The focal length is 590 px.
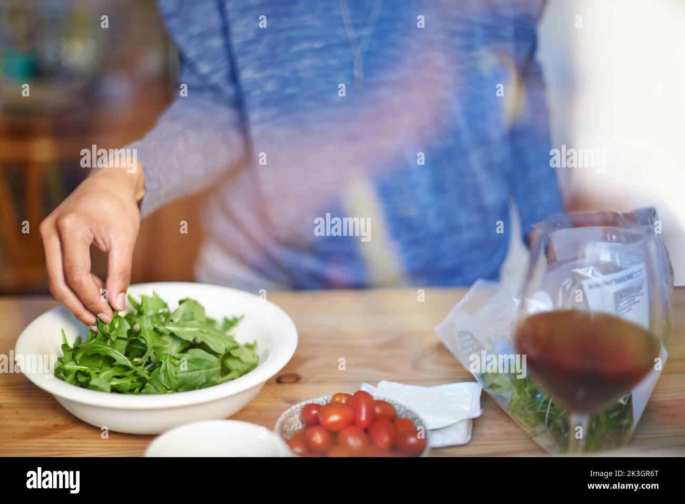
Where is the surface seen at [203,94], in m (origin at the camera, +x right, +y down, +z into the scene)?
(-0.20, -0.23, 0.86)

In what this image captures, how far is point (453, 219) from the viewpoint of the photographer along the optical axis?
91 cm

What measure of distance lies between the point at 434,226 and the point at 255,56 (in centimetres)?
37

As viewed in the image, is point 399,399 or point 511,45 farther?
point 511,45

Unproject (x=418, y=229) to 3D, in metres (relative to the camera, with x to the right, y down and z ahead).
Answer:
(0.12, -0.03, 0.90)

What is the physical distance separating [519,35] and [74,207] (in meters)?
0.68

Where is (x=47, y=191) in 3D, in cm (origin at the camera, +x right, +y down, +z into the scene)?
(-106, -22, 212)

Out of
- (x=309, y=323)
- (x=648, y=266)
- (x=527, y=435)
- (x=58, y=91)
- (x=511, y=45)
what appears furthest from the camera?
(x=58, y=91)

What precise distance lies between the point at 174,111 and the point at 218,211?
0.22 metres

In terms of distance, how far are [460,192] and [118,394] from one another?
62cm

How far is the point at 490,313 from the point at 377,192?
400 mm

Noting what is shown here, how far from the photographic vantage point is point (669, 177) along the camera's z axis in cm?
80

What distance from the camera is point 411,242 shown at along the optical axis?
36.1 inches

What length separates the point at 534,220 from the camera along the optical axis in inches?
34.5

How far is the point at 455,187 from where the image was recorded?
910 millimetres

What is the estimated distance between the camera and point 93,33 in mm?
2295

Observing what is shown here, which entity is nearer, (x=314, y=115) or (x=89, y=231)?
(x=89, y=231)

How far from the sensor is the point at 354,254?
0.92 metres

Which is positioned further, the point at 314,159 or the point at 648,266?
the point at 314,159

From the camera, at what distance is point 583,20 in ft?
3.47

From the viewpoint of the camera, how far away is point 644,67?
0.94 metres

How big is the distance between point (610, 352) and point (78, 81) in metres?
2.32

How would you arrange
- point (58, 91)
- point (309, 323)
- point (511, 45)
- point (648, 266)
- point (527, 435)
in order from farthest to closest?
point (58, 91)
point (511, 45)
point (309, 323)
point (527, 435)
point (648, 266)
